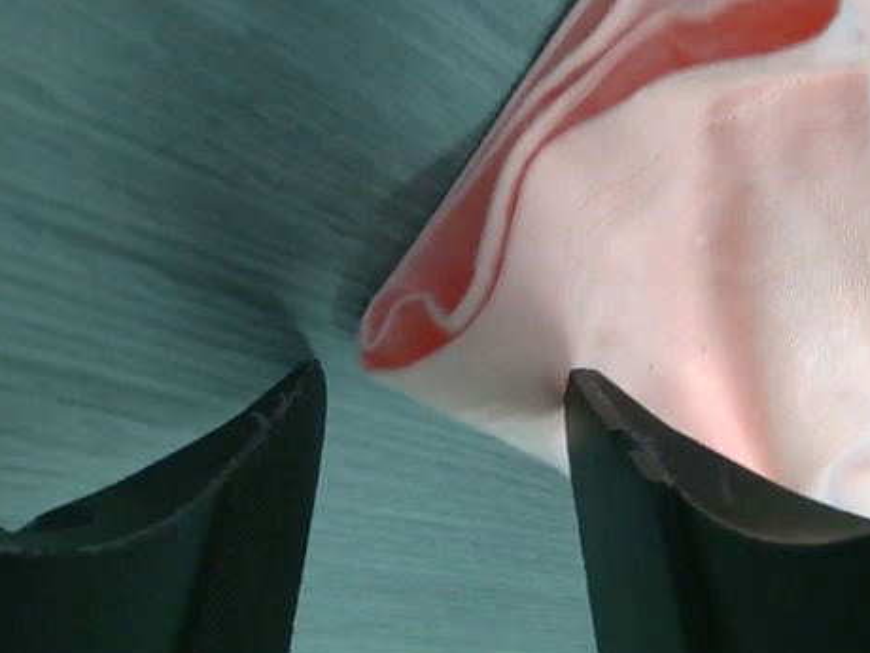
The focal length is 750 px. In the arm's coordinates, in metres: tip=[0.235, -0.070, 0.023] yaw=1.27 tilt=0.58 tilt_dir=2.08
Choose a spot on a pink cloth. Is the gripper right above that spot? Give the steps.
Pink cloth: at (765, 195)
Where the gripper would land: (450, 380)
Gap right in the picture ~ 0.069 m
Gap up in the picture ~ 0.032 m
Picture right, in the arm's axes = (cos(yaw), sin(yaw)) = (cos(1.27), sin(1.27)) = (0.296, 0.955)
Picture up, in the arm's axes = (-sin(yaw), cos(yaw)) = (-0.955, 0.296)
Move = gap right * picture right + gap up * picture up = 0.069 * (0.296, 0.955) + 0.032 * (-0.955, 0.296) = (-0.010, 0.075) m
Target = tip + move = (0.235, -0.070) + (-0.010, 0.075) = (0.225, 0.005) m
Length of the move = sqrt((-0.010)**2 + 0.075**2) = 0.076 m
Lined up (within 0.02 m)? 0.076 >= 0.02, so no
